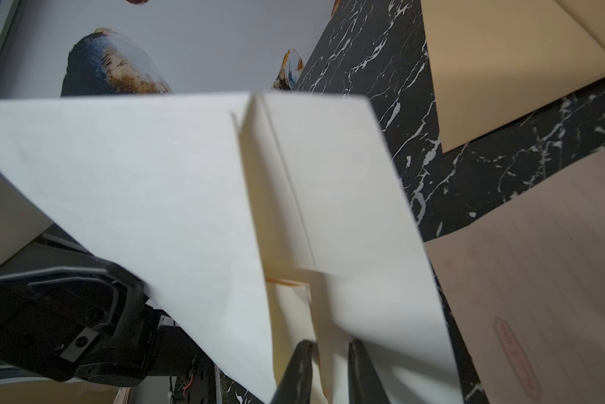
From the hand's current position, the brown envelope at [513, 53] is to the right.
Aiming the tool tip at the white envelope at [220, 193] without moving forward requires 1.2in to the left and 2.5in up.
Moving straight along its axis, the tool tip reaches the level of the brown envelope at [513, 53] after 5.7in.
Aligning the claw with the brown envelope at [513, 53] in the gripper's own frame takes 5.1in to the right and 4.1in up.
